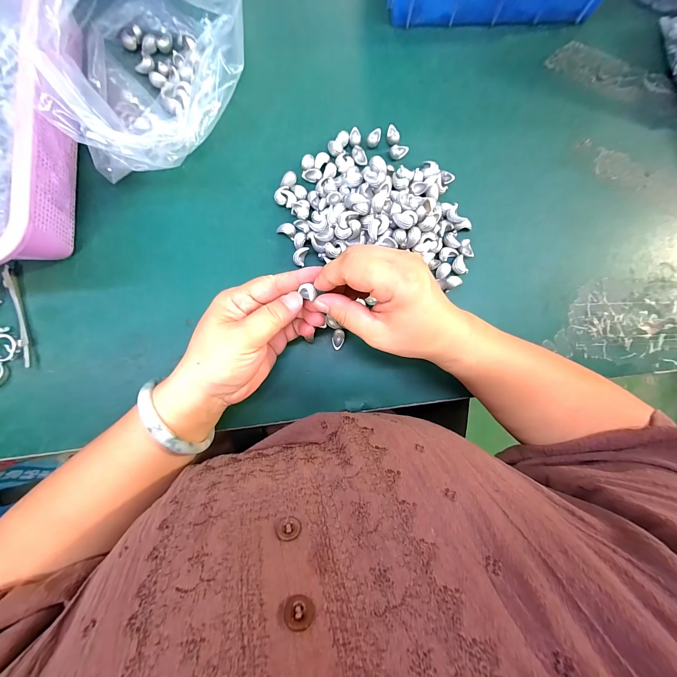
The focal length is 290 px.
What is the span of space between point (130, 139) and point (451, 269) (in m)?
0.31

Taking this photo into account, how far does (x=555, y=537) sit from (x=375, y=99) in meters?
0.40

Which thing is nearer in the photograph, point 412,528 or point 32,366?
point 412,528

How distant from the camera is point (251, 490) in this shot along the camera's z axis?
0.18m

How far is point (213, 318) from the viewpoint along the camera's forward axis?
20.5 centimetres

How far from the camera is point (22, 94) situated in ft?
0.71

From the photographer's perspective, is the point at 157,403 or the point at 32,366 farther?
the point at 32,366

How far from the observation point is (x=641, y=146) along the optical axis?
0.31 metres

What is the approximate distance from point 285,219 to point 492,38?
30.1 cm

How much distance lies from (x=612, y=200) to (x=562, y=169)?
63 mm

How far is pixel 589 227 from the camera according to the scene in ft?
1.02

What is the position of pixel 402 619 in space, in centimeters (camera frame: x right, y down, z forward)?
(2.8, 12.3, 12.7)

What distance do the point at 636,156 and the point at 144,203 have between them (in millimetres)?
522

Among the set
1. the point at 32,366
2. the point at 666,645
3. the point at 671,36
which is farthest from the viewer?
the point at 671,36

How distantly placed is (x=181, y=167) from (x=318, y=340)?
227 millimetres

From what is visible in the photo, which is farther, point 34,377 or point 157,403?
point 34,377

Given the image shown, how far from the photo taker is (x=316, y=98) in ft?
1.02

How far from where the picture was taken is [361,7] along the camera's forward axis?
318 mm

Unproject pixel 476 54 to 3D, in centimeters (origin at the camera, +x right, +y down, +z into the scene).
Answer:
(15.0, -30.8, 31.5)

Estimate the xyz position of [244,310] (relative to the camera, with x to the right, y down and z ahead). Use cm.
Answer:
(-6.9, -2.1, 21.5)

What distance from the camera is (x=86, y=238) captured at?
0.29 m

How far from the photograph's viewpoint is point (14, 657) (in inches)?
5.47

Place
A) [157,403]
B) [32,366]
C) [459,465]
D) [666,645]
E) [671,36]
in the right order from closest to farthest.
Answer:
1. [666,645]
2. [459,465]
3. [157,403]
4. [32,366]
5. [671,36]
